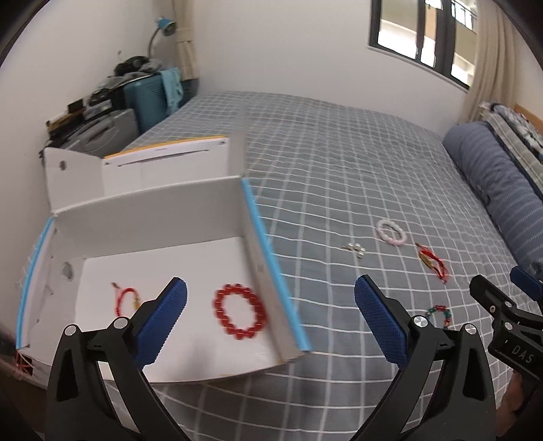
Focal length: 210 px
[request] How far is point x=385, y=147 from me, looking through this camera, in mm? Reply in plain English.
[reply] From where the picture was taken, point x=385, y=147 is about 726 mm away.
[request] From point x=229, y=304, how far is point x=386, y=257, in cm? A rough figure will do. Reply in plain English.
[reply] Going straight from point x=229, y=304 to point x=386, y=257 covers 28 cm.
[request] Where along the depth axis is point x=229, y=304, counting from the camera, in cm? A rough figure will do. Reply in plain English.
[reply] The camera sees point x=229, y=304 at a depth of 26 cm.
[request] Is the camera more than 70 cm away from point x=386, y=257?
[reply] No
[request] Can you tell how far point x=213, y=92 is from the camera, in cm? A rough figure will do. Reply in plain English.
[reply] The range from the camera to point x=213, y=92 is 105 cm.
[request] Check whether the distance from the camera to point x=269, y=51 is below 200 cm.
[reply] Yes
